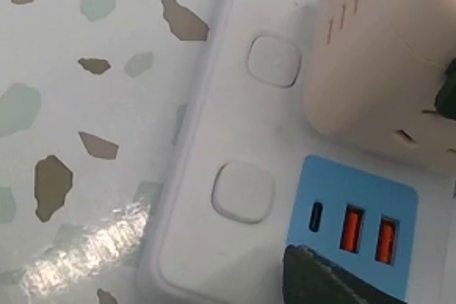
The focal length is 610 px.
**If you cropped rows off the bottom of the photo one at a time, which of the white power strip seen at column 212, row 259 or the square button seen at column 243, row 188 would disappear first?**
The white power strip

**If pixel rows were numbered from the bottom of the photo upward, which of the white power strip seen at column 212, row 259 or the square button seen at column 243, row 188 would sit on a higher-numbered row?**
The square button

